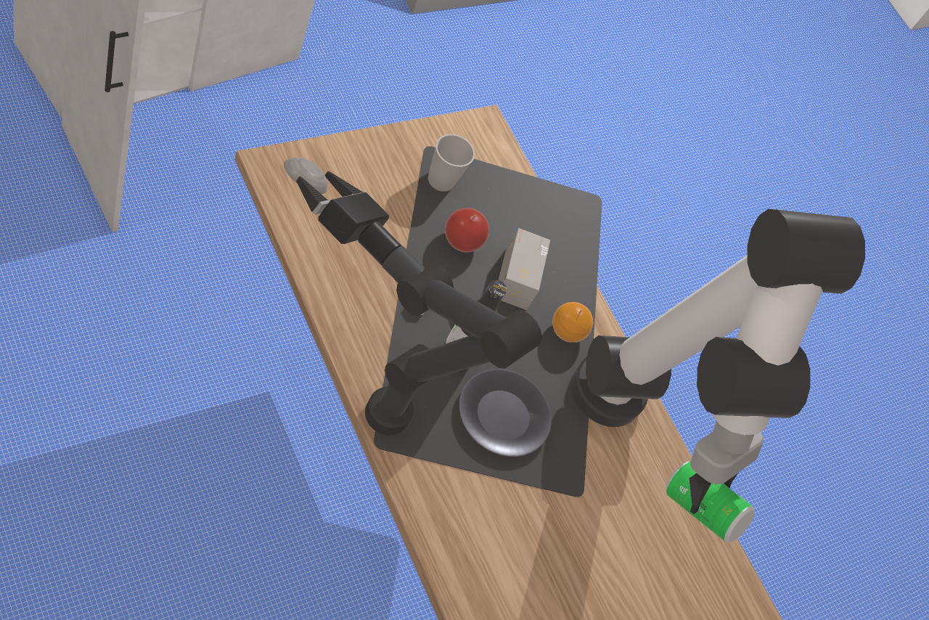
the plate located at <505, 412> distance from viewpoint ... 211 cm
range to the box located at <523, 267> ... 220 cm
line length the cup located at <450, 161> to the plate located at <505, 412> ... 52 cm
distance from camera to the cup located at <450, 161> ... 233 cm
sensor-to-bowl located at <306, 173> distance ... 184 cm
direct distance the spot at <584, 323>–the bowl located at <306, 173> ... 62 cm
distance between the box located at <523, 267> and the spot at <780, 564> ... 116 cm
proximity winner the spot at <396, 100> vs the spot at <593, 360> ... the spot at <593, 360>
